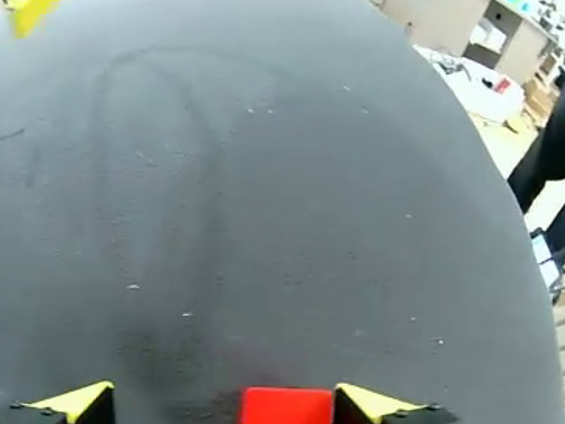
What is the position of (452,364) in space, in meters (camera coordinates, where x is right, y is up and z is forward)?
(0.095, -0.075, 0.144)

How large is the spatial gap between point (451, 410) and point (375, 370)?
5.4 cm

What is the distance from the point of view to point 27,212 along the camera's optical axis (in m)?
0.142

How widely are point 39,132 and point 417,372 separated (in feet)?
0.886

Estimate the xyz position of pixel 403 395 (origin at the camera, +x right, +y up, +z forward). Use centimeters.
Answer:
(6.2, -8.4, 13.2)

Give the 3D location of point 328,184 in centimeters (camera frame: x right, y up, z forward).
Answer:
(2.6, 1.6, 18.4)

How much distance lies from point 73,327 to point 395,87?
0.928 feet

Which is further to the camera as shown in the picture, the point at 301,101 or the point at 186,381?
the point at 301,101

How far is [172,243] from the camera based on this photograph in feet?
0.489

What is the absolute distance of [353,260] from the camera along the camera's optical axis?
16.2cm

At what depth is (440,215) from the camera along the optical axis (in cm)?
19.0

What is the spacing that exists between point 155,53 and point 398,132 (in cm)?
19.3

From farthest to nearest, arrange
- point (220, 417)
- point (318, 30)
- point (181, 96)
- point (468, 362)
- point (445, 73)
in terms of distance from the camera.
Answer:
point (445, 73)
point (318, 30)
point (181, 96)
point (468, 362)
point (220, 417)

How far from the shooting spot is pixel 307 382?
12.8 centimetres

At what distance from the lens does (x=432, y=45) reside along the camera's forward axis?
153.5 cm

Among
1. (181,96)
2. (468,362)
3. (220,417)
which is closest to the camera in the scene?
(220,417)

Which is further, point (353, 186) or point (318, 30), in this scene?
point (318, 30)

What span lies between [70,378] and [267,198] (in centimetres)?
13.2

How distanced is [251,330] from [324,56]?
0.227 meters

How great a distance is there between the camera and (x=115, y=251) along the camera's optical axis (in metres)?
0.142

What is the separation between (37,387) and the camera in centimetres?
10.0

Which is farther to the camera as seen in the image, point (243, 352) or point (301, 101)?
point (301, 101)

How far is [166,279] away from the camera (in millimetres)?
140
